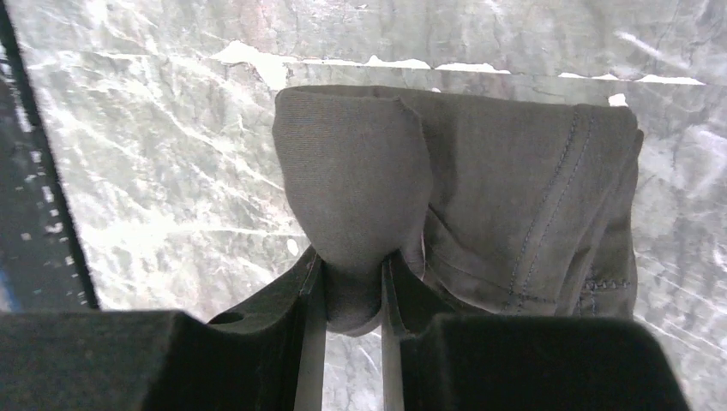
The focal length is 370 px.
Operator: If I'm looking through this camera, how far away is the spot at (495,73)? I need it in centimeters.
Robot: 12.9cm
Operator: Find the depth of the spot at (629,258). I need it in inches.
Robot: 5.4in
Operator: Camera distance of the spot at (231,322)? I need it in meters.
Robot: 0.070m
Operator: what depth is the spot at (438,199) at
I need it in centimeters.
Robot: 14.2cm
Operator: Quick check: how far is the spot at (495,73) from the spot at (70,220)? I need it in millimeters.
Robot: 234mm
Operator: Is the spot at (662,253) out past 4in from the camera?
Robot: yes
